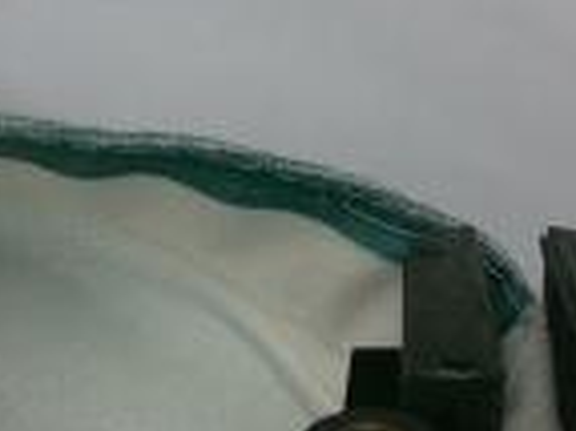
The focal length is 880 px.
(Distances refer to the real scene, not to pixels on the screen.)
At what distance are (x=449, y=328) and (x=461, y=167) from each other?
0.407 feet

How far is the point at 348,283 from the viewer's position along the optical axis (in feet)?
0.64

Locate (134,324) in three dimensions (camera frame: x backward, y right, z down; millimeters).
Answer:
(-194, -32, 23)

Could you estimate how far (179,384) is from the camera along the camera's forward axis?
0.613 feet

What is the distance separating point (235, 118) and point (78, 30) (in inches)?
1.86

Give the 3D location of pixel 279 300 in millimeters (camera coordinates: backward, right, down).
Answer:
(-199, -1, 19)

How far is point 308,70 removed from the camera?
221 millimetres

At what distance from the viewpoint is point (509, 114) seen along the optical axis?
21.4 centimetres

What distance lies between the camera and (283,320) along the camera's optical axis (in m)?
0.20

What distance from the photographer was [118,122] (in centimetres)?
21.5

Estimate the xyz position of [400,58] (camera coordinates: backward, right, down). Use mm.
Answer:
(-223, 29, -40)

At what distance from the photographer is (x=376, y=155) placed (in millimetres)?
209

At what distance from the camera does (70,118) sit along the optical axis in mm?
216

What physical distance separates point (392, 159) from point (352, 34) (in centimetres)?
3.9

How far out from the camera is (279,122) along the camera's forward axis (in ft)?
0.70
